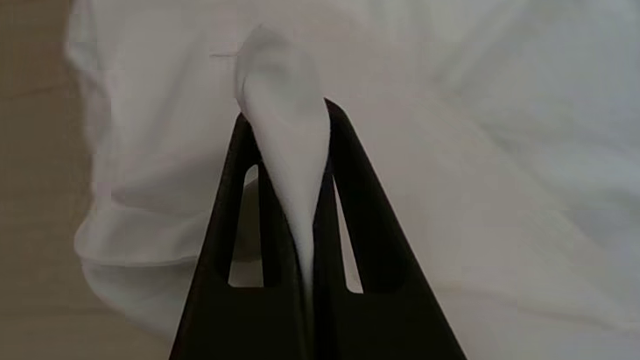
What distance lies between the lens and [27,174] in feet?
3.043

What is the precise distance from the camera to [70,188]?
2.985 ft

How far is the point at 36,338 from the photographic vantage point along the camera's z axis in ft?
2.858

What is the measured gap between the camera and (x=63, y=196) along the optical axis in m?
0.909

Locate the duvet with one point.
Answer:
(284, 108)

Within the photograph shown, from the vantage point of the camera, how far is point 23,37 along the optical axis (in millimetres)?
982

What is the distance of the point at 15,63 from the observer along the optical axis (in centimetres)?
97.4

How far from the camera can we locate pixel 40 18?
986mm
